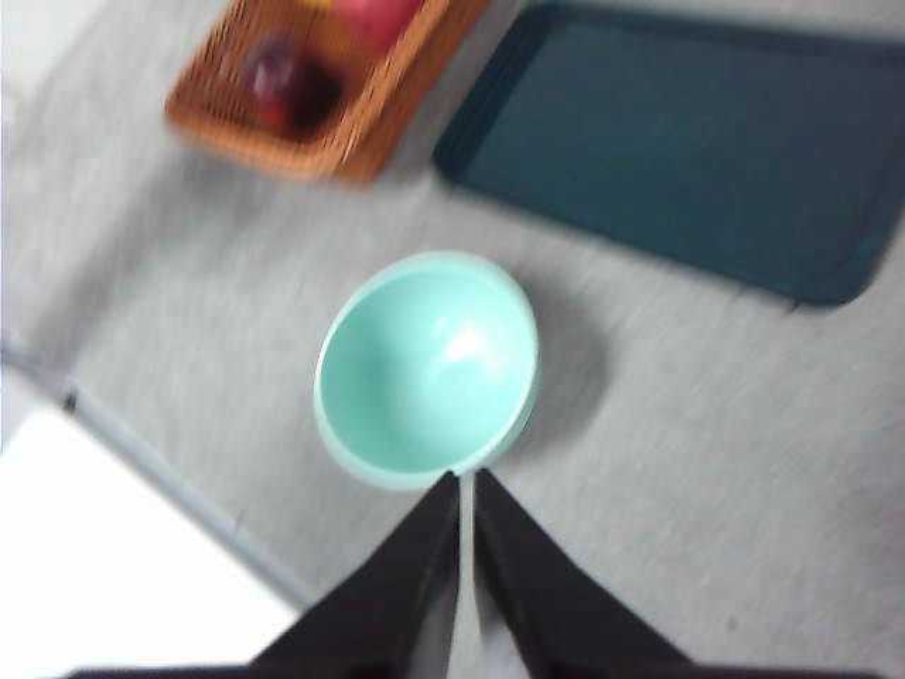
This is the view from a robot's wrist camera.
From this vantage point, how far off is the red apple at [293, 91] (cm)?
approx. 45.9 cm
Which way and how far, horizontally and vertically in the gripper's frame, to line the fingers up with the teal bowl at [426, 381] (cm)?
left by 2.2 cm and down by 8.5 cm
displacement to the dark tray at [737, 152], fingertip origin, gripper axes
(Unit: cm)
right by 14.8 cm, up by 4.0 cm and forward by 25.6 cm
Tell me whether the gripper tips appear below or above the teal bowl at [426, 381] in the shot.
below
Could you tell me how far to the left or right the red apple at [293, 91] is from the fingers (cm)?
left by 12.2 cm
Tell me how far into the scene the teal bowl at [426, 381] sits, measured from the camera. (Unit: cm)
approx. 36.9 cm
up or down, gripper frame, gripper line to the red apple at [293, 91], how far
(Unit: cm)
up by 7.1 cm
